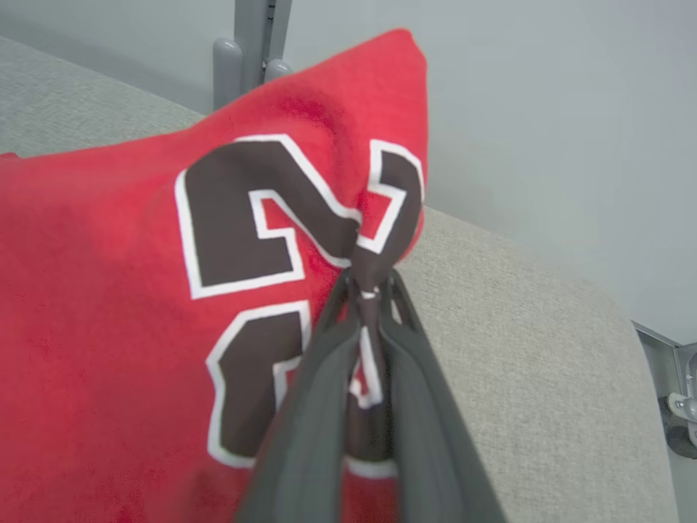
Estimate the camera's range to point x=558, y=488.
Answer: It's 0.187 m away.
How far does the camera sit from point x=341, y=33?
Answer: It's roughly 0.395 m from the lens.
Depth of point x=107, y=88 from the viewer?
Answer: About 0.231 m from the camera.
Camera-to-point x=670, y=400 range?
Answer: Point x=670, y=400 sits about 0.622 m away.
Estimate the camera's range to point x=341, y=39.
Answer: Approximately 0.400 m.
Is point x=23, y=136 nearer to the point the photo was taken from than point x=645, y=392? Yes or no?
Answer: yes
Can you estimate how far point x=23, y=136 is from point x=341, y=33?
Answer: Around 0.324 m, point to point.
